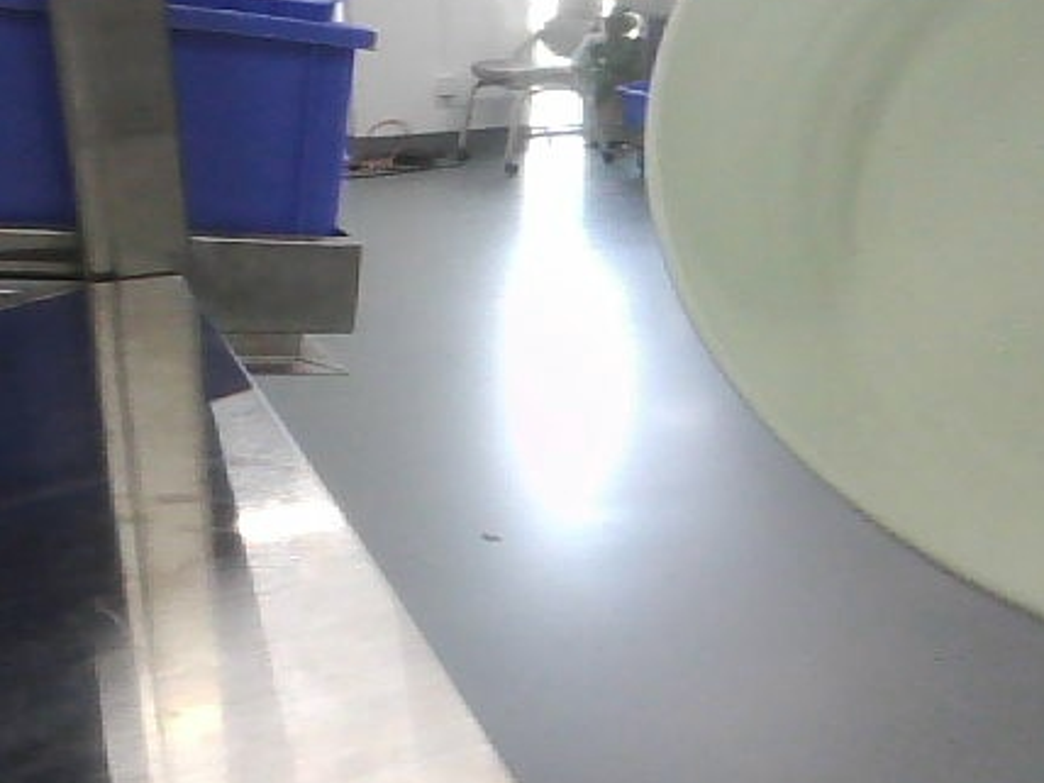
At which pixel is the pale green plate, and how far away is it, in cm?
(915, 152), 24.1 cm
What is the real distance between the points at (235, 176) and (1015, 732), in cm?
124.7
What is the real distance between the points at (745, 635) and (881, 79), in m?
1.610
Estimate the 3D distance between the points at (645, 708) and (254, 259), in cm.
99.9
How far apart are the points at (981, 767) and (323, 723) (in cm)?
137.0
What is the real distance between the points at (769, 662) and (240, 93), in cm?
118.8
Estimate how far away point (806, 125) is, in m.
0.253
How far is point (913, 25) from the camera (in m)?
0.259
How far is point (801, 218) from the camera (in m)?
0.240
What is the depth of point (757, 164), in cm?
24.7
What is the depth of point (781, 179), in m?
0.246
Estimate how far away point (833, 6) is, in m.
0.264
